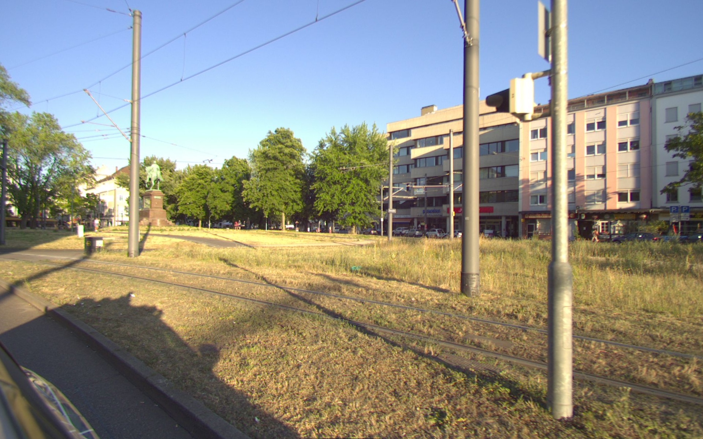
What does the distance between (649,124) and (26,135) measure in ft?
313

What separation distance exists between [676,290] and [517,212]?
5118cm

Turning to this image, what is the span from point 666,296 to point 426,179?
207 feet

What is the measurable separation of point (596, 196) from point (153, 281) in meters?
50.6

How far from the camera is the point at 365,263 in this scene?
14659 mm

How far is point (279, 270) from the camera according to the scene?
1251 centimetres

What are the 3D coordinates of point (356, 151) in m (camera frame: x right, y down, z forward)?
(1.44, -8.77, 49.06)

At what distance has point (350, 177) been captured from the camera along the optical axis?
2004 inches

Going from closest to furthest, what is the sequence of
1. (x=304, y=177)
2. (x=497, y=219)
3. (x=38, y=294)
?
(x=38, y=294) < (x=304, y=177) < (x=497, y=219)

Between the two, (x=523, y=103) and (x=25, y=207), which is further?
(x=25, y=207)

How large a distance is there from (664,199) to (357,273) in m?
45.5

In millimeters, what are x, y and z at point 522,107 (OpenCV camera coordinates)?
(1369, -837, 2829)

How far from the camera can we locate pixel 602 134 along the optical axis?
4471cm

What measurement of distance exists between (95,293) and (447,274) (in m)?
9.19

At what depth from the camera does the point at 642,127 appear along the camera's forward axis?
42121mm

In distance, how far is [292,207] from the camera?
5892 cm

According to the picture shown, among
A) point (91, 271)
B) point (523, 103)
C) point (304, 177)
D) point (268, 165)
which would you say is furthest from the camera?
point (304, 177)

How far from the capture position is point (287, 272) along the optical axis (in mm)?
11902

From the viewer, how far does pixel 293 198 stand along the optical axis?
5675cm

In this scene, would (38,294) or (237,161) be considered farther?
(237,161)

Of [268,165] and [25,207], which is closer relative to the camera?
[268,165]

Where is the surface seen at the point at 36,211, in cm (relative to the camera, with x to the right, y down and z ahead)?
(-6025, -129, 7097)

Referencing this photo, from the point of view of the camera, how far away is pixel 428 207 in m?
72.4
